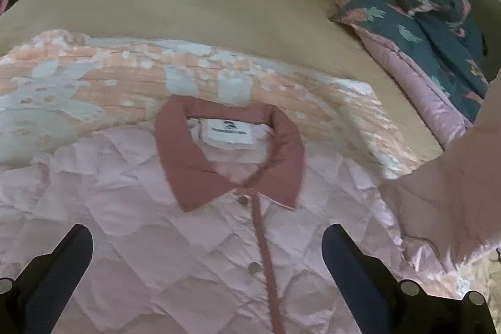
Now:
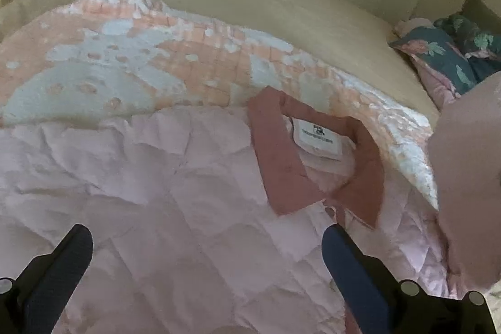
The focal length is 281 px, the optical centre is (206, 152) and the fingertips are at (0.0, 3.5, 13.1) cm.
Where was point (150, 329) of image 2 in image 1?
[76, 319]
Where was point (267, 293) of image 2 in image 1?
[180, 282]
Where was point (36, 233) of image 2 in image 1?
out of view
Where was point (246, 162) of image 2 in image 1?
[153, 169]
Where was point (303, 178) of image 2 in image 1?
[209, 173]
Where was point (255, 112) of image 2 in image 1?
[160, 123]
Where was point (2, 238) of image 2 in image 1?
out of view
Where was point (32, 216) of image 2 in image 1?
out of view
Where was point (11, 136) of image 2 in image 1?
out of view
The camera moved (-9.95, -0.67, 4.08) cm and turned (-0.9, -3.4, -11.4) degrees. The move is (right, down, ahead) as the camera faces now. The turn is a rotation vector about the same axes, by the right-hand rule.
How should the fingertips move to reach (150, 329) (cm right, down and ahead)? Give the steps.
Same point in image 1: (76, 319)
Lens distortion: too large to triangulate
Depth by eye ≈ 19.3 cm
Right of the camera ≈ -4.6 cm
Down from the camera ≈ 14.5 cm
Offset = (right, down, depth) − fingertips = (-4.6, 14.5, 19.3) − (0.0, 3.5, 13.1) = (-4.6, 11.0, 6.2) cm
Between the fingers? no
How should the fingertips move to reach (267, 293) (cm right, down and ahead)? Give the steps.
Same point in image 1: (180, 282)
Lens distortion: too large to triangulate
Depth by eye ≈ 24.2 cm
Right of the camera ≈ 5.9 cm
Down from the camera ≈ 13.6 cm
Offset = (right, down, depth) − fingertips = (5.9, 13.6, 24.2) − (0.0, 3.5, 13.1) = (5.9, 10.1, 11.1) cm
Between the fingers? no
